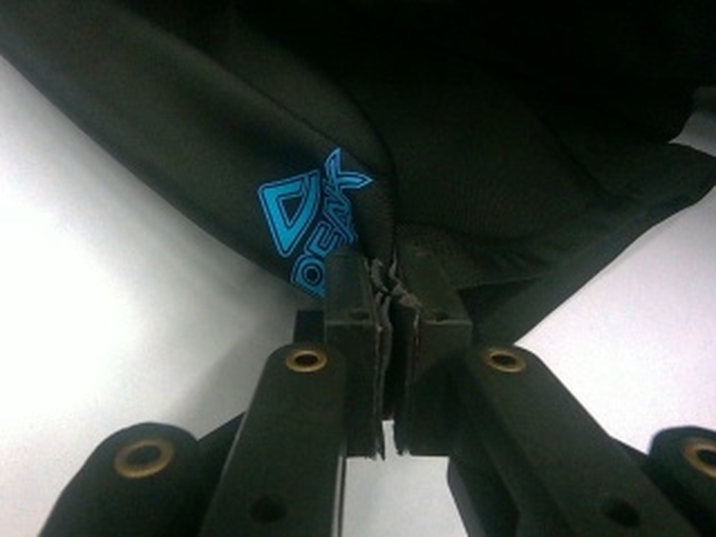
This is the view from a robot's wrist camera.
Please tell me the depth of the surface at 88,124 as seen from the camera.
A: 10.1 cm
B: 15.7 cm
B

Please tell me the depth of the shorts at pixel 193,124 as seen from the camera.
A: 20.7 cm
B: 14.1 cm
B

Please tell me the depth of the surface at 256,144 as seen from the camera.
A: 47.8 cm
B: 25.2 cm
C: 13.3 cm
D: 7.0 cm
C

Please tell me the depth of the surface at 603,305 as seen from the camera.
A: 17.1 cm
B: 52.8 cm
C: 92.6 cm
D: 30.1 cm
A

